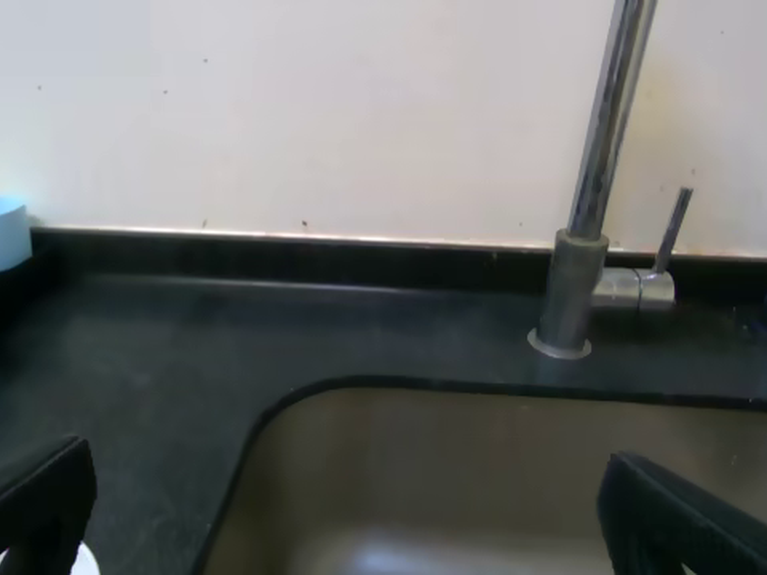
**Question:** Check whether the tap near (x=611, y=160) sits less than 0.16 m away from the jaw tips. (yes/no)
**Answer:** no

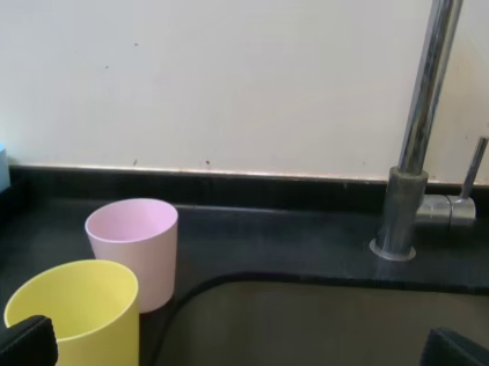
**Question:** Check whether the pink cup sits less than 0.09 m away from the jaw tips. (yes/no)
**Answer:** no

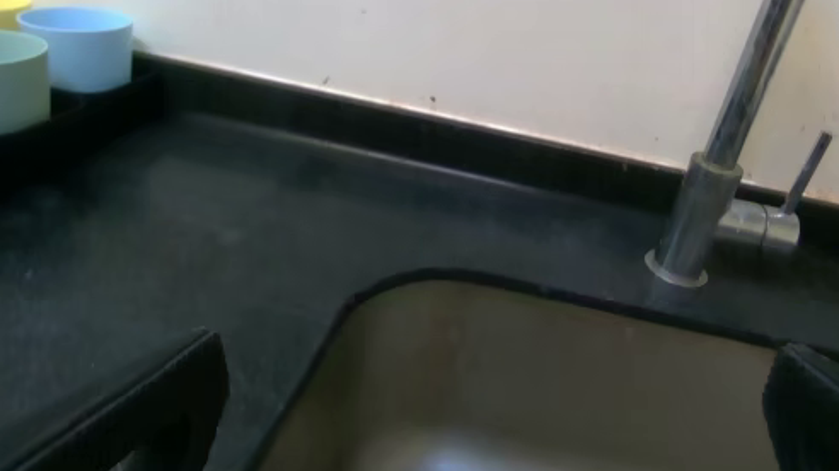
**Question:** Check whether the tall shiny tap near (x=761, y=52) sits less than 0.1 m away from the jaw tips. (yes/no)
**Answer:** no

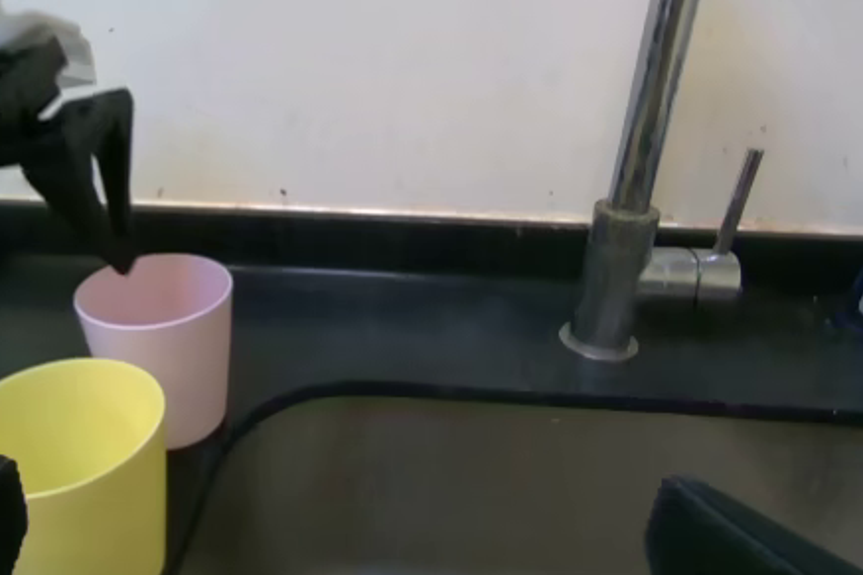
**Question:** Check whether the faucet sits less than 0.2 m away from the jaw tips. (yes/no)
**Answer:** no

